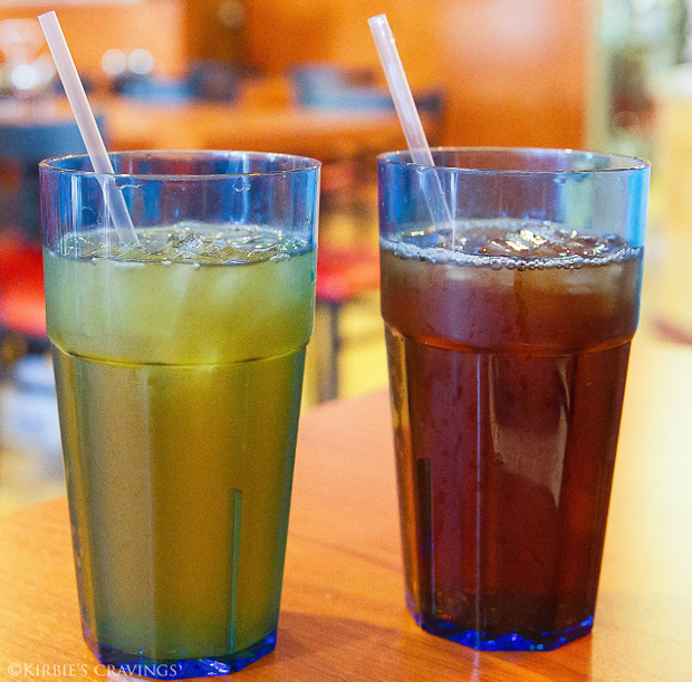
more distant: the spot at pixel (x=632, y=440) or the spot at pixel (x=108, y=483): The spot at pixel (x=632, y=440)
sensor-to-dark iced tea glass distance: 46.4 cm
depth to the glass rim seen at (x=181, y=154): 49.7 cm
the spot at pixel (x=153, y=511) distance to camera: 45.6 cm
estimated depth of the spot at pixel (x=113, y=531): 46.2 cm
